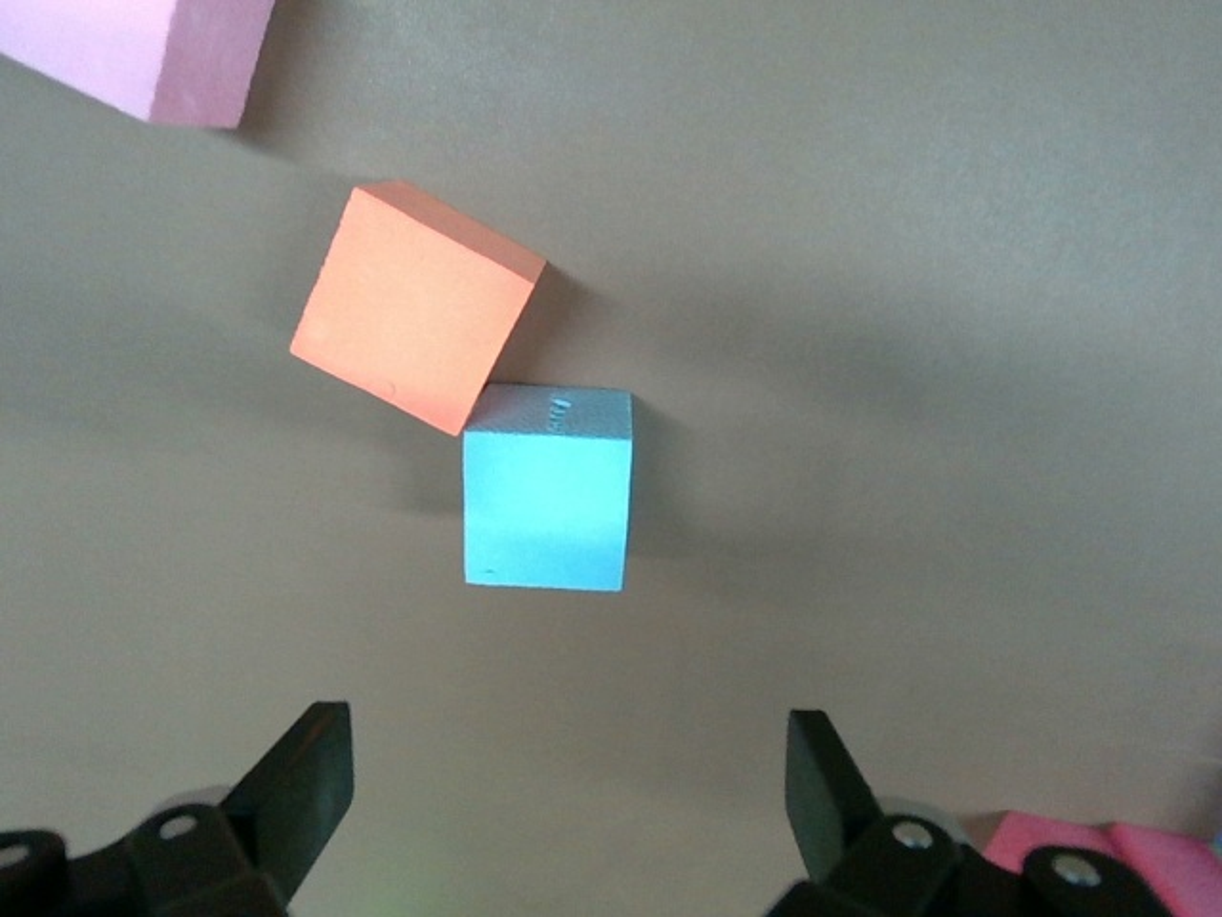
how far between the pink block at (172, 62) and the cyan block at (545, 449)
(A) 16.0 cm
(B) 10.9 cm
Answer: A
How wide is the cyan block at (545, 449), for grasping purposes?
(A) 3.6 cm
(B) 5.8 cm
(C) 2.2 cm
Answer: B
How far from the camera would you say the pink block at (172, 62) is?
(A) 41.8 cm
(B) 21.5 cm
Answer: B
